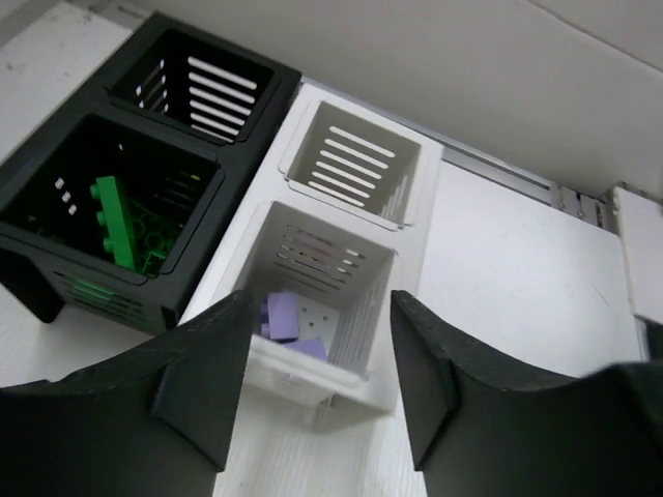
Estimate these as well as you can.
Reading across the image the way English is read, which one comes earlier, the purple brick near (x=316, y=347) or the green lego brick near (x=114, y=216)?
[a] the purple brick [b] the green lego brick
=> b
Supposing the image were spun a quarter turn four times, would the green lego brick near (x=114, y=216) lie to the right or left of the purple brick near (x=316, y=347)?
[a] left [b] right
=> a
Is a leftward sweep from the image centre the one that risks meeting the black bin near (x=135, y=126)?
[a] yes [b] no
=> a
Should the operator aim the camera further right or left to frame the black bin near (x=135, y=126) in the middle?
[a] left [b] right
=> a
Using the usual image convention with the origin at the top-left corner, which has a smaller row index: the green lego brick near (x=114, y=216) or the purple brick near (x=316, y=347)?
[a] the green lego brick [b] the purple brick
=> a
